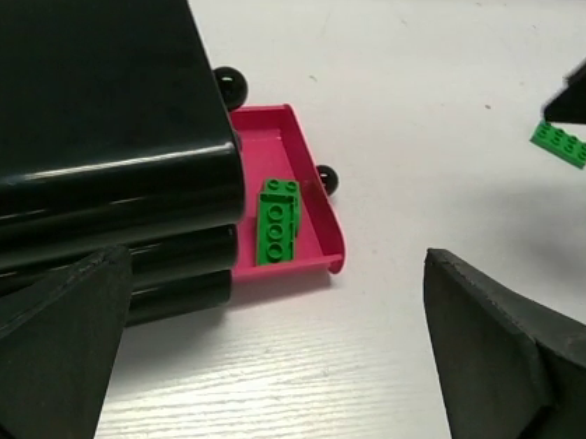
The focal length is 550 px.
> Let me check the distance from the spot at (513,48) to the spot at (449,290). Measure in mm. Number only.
672
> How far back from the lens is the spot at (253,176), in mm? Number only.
511
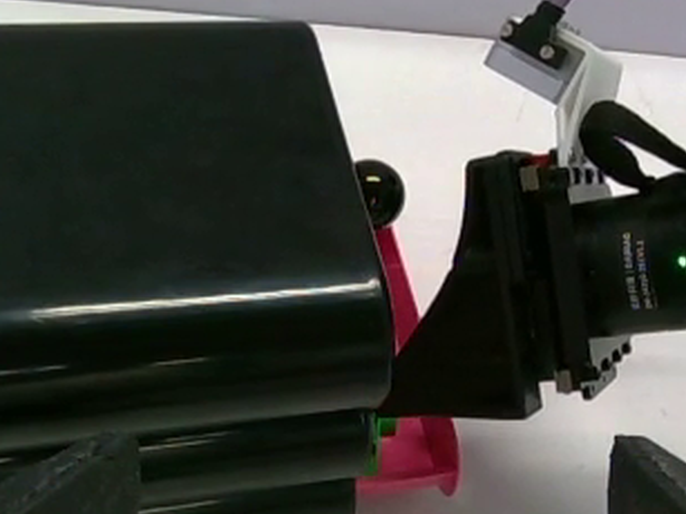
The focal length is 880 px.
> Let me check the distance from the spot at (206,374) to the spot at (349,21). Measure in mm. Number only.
479
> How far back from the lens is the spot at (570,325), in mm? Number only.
318
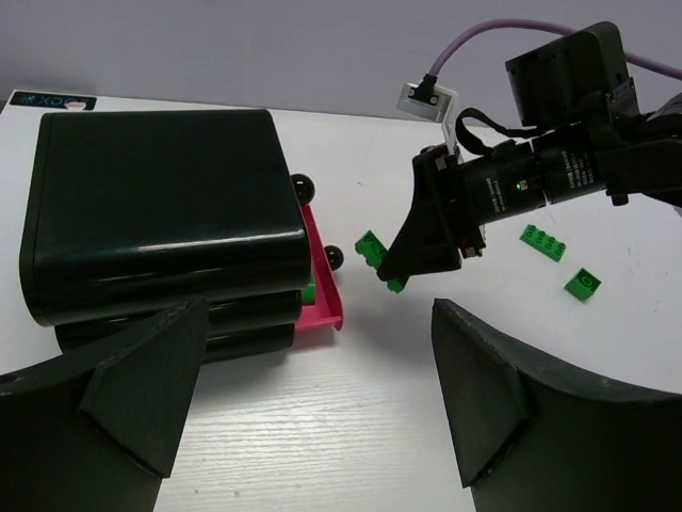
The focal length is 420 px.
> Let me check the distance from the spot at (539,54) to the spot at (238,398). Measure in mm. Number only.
389
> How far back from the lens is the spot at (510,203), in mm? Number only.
332
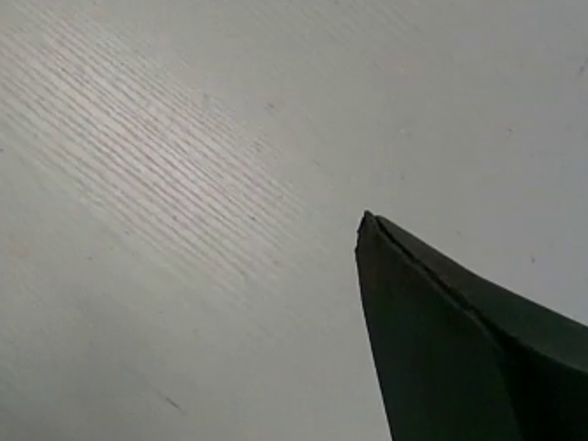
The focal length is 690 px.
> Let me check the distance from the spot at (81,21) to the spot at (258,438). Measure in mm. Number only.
214
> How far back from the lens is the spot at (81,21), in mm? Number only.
314
